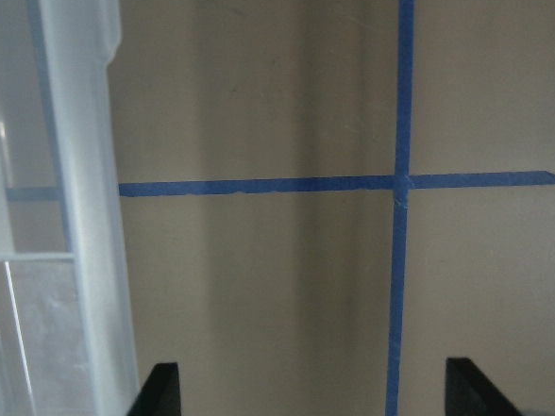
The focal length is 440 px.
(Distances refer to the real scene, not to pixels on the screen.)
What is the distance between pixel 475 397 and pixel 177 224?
237mm

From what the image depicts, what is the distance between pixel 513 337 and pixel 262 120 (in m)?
0.26

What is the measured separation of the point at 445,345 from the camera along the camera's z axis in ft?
1.13

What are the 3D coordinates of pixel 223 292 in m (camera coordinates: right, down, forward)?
(-0.041, 0.064, 0.332)

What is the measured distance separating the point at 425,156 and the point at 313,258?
10.8 cm

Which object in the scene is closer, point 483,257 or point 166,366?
point 166,366

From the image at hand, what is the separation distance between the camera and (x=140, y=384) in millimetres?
351

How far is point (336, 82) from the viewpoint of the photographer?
29.3cm

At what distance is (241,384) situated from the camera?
352mm

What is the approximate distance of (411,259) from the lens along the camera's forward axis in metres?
0.33

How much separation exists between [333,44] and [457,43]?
3.18 inches

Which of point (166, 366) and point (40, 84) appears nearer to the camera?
point (166, 366)

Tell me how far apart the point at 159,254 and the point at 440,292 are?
0.21 m

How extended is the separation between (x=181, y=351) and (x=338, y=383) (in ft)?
0.42

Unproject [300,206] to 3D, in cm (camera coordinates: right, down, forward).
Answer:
(1.7, -0.1, 31.5)

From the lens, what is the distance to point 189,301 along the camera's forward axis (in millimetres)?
333

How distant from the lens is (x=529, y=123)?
0.987 ft

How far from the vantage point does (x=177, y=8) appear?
28.1cm

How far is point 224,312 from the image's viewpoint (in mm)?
336

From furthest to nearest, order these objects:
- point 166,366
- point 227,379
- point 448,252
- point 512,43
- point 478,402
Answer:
point 227,379 → point 448,252 → point 512,43 → point 166,366 → point 478,402

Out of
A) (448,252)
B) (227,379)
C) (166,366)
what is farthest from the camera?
(227,379)

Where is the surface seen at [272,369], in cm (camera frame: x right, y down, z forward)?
(-0.4, 12.9, 34.9)

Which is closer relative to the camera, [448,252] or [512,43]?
[512,43]
